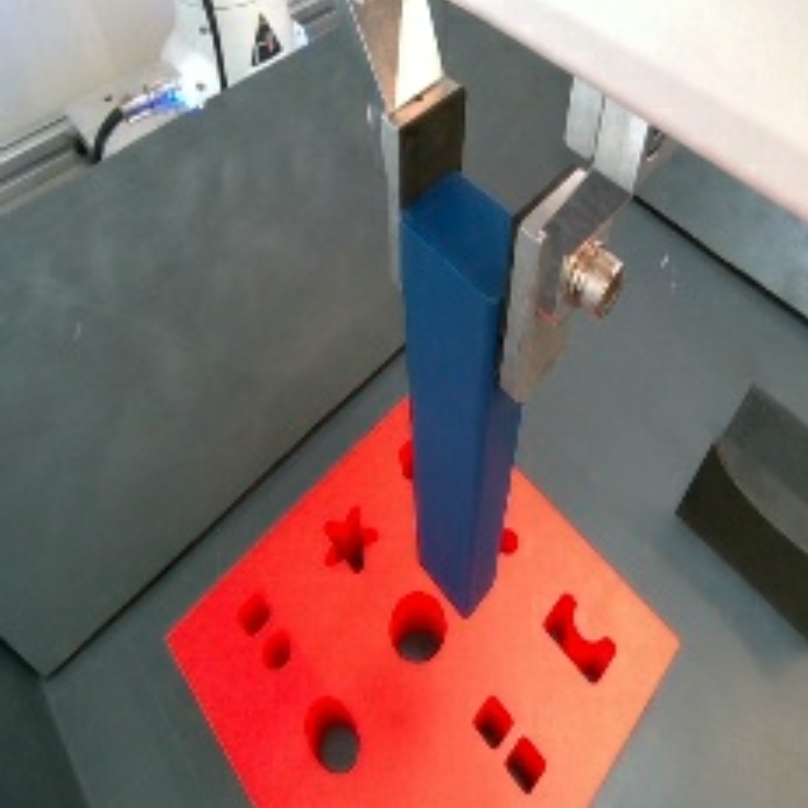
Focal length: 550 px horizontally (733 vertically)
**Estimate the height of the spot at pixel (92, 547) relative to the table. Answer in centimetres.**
The spot at pixel (92, 547) is 3.5 centimeters above the table.

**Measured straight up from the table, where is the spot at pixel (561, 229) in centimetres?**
Measured up from the table, the spot at pixel (561, 229) is at 30.6 centimeters.

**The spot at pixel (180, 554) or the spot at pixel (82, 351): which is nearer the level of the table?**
The one that's lower is the spot at pixel (180, 554).

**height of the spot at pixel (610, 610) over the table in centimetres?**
Relative to the table, the height of the spot at pixel (610, 610) is 5.0 centimeters.

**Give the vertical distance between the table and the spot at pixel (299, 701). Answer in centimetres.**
Relative to the table, the height of the spot at pixel (299, 701) is 5.1 centimeters.

